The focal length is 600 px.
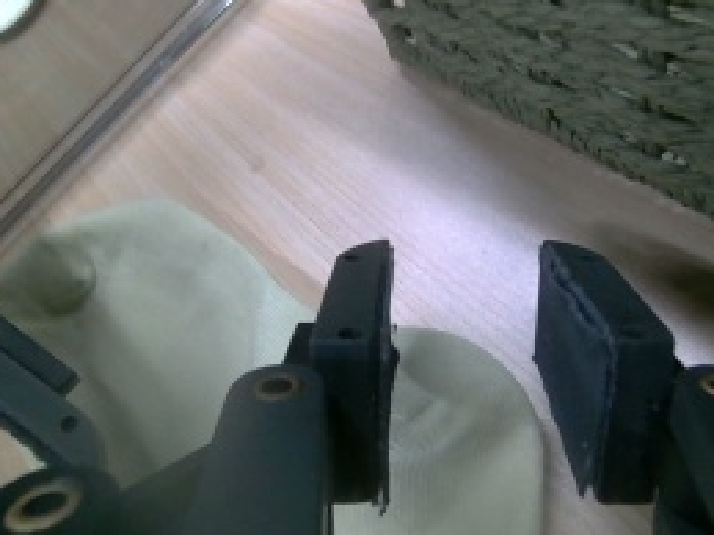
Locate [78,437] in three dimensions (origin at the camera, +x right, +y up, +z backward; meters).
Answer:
(-0.054, -0.033, -0.123)

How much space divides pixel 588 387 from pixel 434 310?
62 millimetres

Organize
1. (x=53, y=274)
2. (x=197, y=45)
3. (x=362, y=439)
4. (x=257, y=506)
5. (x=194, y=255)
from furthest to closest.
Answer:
1. (x=197, y=45)
2. (x=53, y=274)
3. (x=194, y=255)
4. (x=362, y=439)
5. (x=257, y=506)

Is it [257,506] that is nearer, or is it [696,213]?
[257,506]

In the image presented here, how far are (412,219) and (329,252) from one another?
0.024m

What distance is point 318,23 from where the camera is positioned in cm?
20.4

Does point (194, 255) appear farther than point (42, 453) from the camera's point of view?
Yes

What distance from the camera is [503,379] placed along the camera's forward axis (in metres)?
0.121

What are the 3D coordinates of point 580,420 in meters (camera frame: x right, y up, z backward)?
(0.030, -0.021, -0.078)

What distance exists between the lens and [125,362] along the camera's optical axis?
0.174 meters

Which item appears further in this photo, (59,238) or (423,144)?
(59,238)

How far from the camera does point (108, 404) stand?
0.169 m

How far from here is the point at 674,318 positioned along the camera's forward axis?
0.362ft

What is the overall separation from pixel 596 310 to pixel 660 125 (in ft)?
0.166

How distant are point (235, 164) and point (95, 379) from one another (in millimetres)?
74

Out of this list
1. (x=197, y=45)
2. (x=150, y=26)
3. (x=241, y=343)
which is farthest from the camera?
(x=150, y=26)

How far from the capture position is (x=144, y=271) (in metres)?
0.188

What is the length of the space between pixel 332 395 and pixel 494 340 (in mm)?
63

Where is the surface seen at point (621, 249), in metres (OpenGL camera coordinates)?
(0.056, 0.004, -0.121)

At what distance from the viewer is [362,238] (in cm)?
15.5

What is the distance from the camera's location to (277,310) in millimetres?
157

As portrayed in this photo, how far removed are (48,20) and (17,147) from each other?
0.085 metres

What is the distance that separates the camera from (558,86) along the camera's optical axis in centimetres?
12.1
